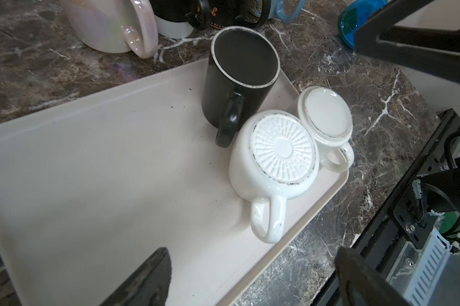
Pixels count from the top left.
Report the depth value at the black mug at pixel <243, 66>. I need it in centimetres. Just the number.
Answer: 21.1
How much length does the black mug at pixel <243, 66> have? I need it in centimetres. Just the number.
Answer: 12.7
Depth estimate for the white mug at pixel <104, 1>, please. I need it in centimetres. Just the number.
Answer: 21.0
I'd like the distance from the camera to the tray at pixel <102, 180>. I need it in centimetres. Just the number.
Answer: 21.4
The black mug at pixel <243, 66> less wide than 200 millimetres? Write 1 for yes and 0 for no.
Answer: 1
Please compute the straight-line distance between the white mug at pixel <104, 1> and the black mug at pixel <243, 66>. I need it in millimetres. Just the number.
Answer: 162
